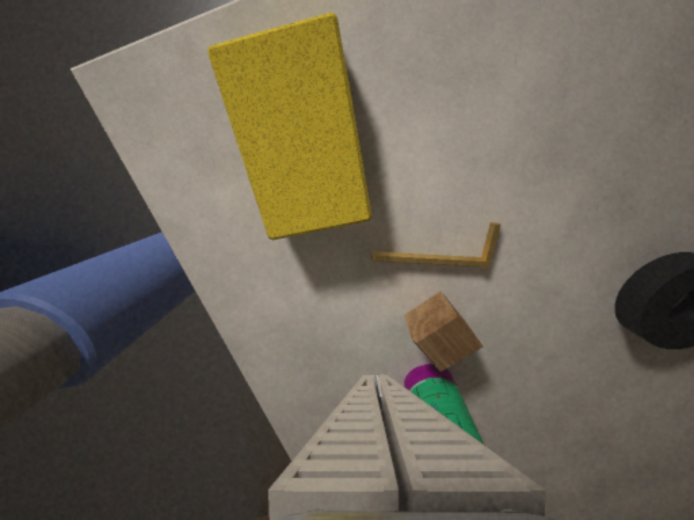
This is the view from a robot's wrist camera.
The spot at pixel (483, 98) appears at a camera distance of 5.9 inches.
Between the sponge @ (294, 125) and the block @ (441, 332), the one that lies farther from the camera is the block.
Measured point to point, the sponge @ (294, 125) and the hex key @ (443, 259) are 4.9 inches apart.
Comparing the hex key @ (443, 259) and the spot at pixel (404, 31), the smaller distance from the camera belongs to the spot at pixel (404, 31).
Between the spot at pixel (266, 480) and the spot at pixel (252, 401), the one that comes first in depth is the spot at pixel (252, 401).
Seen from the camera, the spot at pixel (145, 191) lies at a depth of 6.8 inches.
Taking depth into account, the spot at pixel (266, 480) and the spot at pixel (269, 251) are 81.5 inches apart.
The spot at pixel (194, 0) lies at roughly 31.0 inches from the camera.
